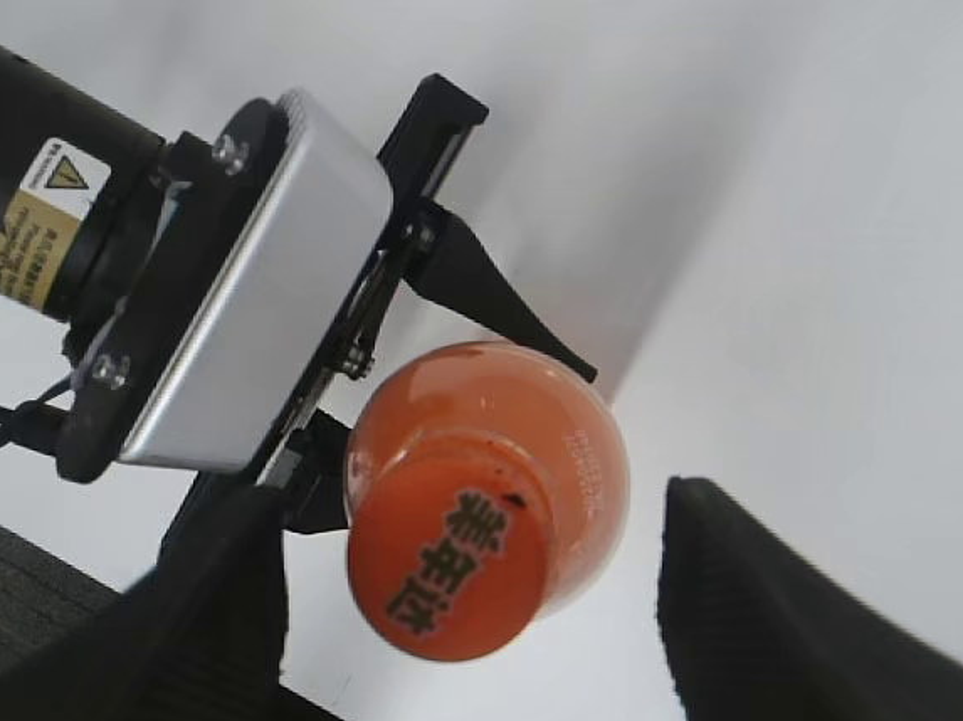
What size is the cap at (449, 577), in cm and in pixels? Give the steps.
Real size ≈ 2.8 cm
Edges: (449, 456), (449, 659)
Size in the image = 659 - 456 = 203 px
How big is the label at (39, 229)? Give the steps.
Real size ≈ 4.1 cm
Edges: (7, 295), (80, 149)
Size in the image = √((80 - 7)² + (295 - 149)²) = 163 px
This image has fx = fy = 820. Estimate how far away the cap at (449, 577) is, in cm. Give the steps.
Distance = focal length × real size / size in the image = 820 × 2.8 / 203 = 11.3 cm
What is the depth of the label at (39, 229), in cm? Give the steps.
Distance = focal length × real size / size in the image = 820 × 4.1 / 163 = 20.6 cm
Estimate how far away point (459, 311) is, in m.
0.238
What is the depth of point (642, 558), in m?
0.345
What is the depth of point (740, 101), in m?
0.328
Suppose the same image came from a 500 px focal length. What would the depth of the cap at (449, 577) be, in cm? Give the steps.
Distance = focal length × real size / size in the image = 500 × 2.8 / 203 = 6.9 cm
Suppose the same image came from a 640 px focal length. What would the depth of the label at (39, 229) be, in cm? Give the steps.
Distance = focal length × real size / size in the image = 640 × 4.1 / 163 = 16.1 cm
